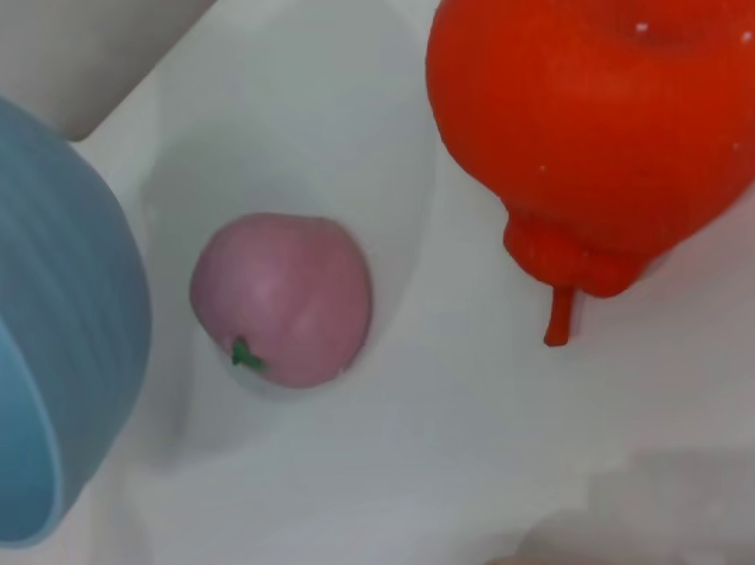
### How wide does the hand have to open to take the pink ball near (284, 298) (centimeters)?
6.3 centimeters wide.

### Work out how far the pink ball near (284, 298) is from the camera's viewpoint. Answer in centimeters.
Around 27.1 centimeters.

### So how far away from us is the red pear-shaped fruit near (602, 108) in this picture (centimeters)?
Maybe 16.9 centimeters.

